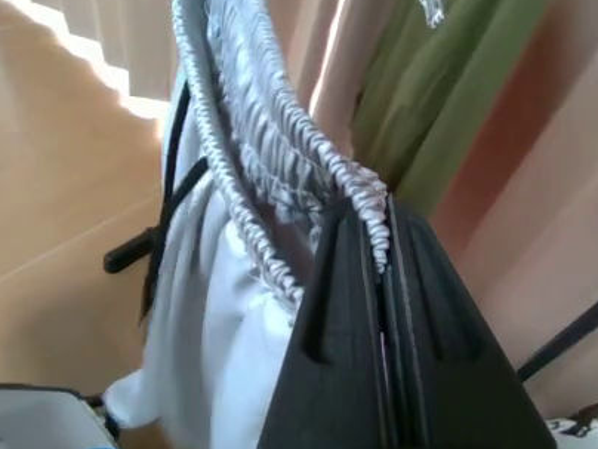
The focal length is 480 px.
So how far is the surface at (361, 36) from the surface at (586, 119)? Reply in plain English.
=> My estimate is 352 mm.
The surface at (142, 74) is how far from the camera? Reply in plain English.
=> Approximately 1201 mm.
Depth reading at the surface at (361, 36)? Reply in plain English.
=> Estimated at 750 mm.
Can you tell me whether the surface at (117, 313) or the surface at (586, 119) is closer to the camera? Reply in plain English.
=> Closer: the surface at (586, 119)
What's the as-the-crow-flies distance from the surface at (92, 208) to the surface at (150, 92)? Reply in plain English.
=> Around 335 mm.
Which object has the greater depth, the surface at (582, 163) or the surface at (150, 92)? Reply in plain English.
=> the surface at (150, 92)
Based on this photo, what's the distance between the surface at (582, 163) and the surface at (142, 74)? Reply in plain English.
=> Looks like 989 mm.
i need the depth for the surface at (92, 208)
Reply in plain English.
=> It's 1123 mm away.
